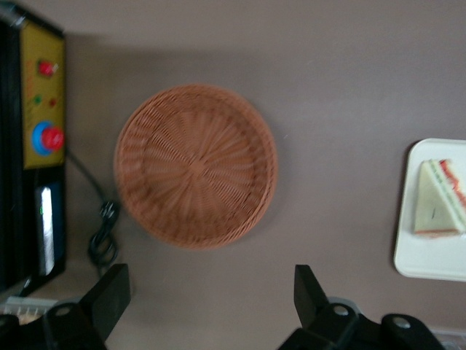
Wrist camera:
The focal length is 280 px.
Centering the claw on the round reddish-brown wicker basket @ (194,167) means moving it 0.063 m to the left and 0.010 m up.
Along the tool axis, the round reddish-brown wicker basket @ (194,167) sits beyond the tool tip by 0.390 m.
